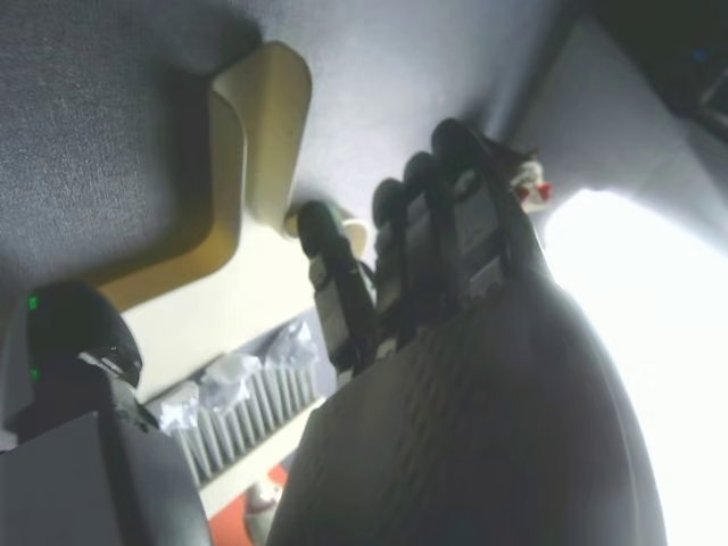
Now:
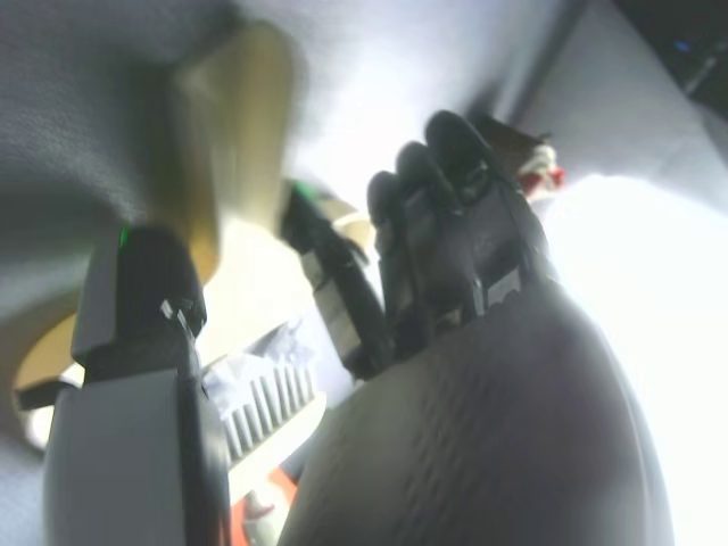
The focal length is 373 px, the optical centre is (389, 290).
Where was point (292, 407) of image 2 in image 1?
[294, 408]
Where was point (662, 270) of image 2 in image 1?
[652, 280]
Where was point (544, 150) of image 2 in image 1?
[531, 166]
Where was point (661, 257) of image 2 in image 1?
[651, 268]
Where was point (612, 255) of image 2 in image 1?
[604, 265]
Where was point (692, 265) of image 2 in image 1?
[680, 276]
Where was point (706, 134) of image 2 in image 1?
[691, 150]
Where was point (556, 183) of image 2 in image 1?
[544, 197]
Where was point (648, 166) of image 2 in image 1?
[636, 180]
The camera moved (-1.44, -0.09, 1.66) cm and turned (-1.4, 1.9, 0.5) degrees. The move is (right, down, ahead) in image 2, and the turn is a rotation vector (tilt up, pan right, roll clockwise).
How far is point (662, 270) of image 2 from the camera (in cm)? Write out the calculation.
Same point in image 1: (652, 280)
Lens distortion: small
Corrected for the turn = (652, 280) rotated by (1.4, -1.9, -0.5) degrees = (634, 269)
Shift in x = 634 - 662 = -28 px
Pixels from centre = 634 - 389 = 245 px
Depth = (focal length * move right - pixels from centre * move ahead) / shift = (373 * (-1.44) - 245 * 1.66) / (-28) = (-537.12 - 406.7) / (-28) = -943.82 / (-28) = 33.7 cm
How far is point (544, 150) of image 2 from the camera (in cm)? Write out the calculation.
Same point in image 1: (531, 166)
Lens distortion: small
Corrected for the turn = (531, 166) rotated by (1.4, -1.9, -0.5) degrees = (517, 156)
Shift in x = 517 - 544 = -27 px
Pixels from centre = 517 - 389 = 128 px
Depth = (focal length * move right - pixels from centre * move ahead) / shift = (373 * (-1.44) - 128 * 1.66) / (-27) = (-537.12 - 212.48) / (-27) = -749.6 / (-27) = 27.8 cm
